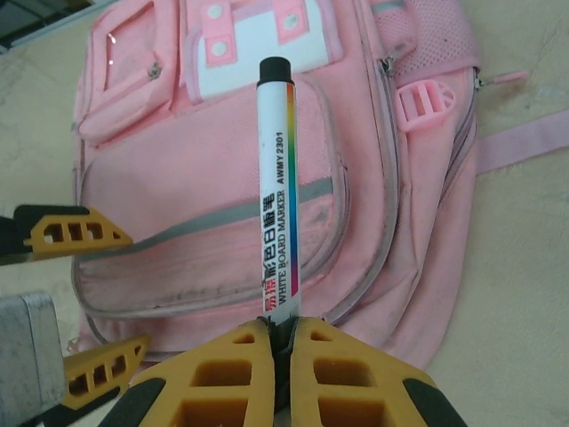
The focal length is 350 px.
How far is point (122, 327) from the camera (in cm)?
23.9
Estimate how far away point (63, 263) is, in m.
0.402
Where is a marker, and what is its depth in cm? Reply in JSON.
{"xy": [277, 187], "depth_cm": 9.0}
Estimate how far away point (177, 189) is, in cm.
23.9
